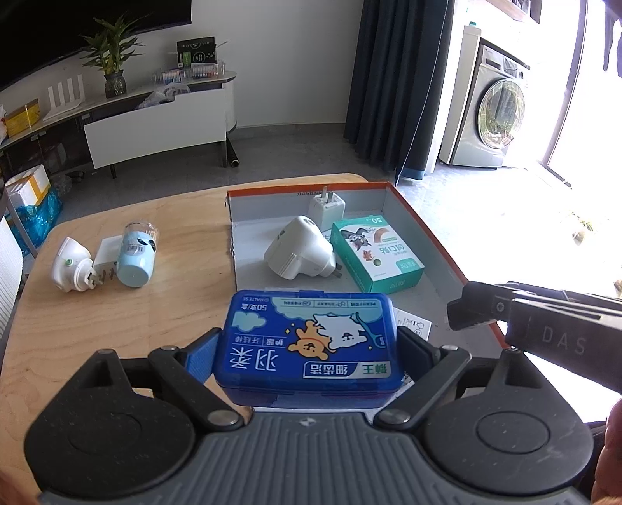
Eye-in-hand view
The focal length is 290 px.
Input: Please verify whether the lens is less than 530 mm from the spot at pixel (x=320, y=209).
Output: yes
Input: Tell me how far into the scene the spot at pixel (x=107, y=262) sits, measured from the camera. In mm, please. Just the number.
Output: 276
Input: Does the spot at pixel (x=232, y=161) lie farther from the camera than the spot at pixel (x=531, y=324)?
Output: yes
